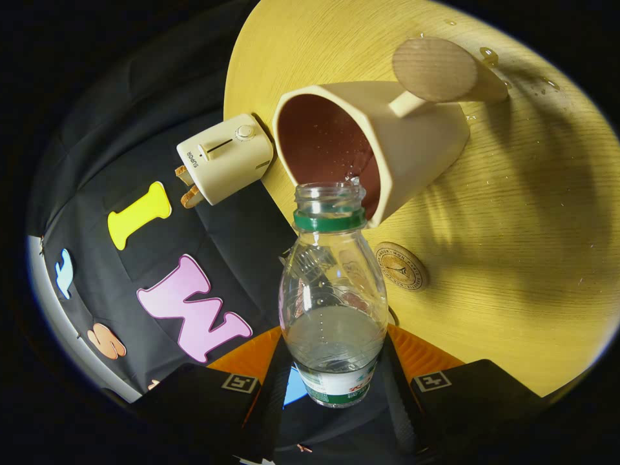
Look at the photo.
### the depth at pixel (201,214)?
65.1 cm.

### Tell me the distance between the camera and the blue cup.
No blue cup visible.

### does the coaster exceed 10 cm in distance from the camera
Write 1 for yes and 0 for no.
1

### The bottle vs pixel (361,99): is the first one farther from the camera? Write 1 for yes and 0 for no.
1

